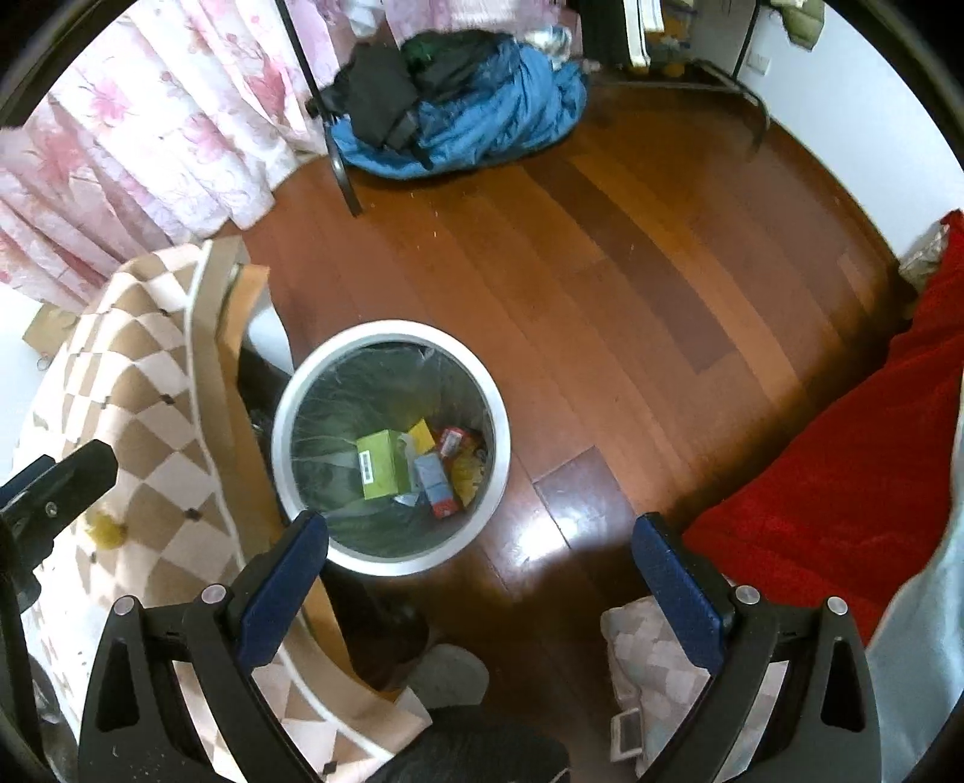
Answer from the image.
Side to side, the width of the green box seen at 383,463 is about 66 mm.
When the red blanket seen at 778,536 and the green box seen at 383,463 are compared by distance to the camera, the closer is the red blanket.
